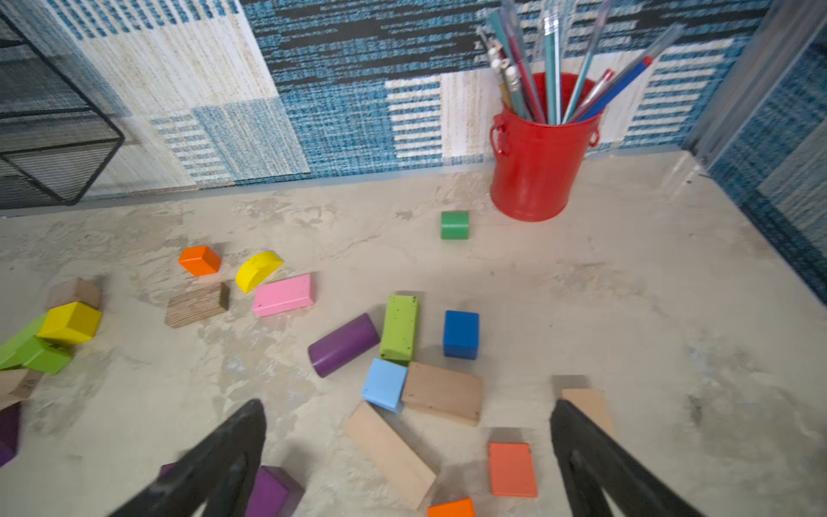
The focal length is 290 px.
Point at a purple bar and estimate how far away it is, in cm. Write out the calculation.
Position in the image: (349, 341)
Edges: (312, 364), (374, 327)
Size in pixels = sqrt((374 - 312)**2 + (364 - 327)**2) = 72 px
True size ~ 6.0 cm
Depth = focal length * true size / size in pixels = 290 * 6.0 / 72 = 24.2 cm
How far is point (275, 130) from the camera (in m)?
0.42
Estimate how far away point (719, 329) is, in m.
0.25
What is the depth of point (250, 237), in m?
0.39
